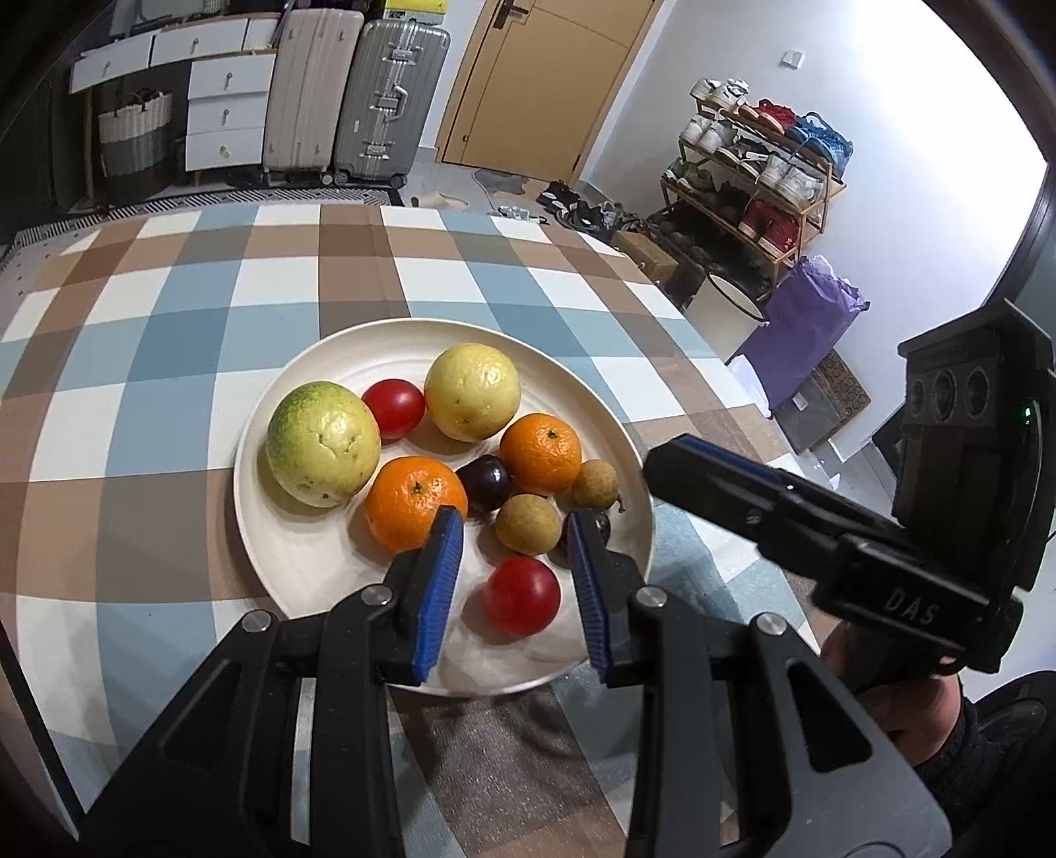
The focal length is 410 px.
**Who's farther from the camera here, the cream plate or the small brown fruit @ (595, 490)?**
the small brown fruit

**What's the grasp width for the small brown fruit @ (595, 490) in cm?**
2.3 centimetres

**The cream plate @ (309, 555) to the small brown fruit @ (595, 490), how far in cm?**
13.5 centimetres

**Quick one: depth of the red tomato @ (522, 591) in cm?**
14.0 centimetres

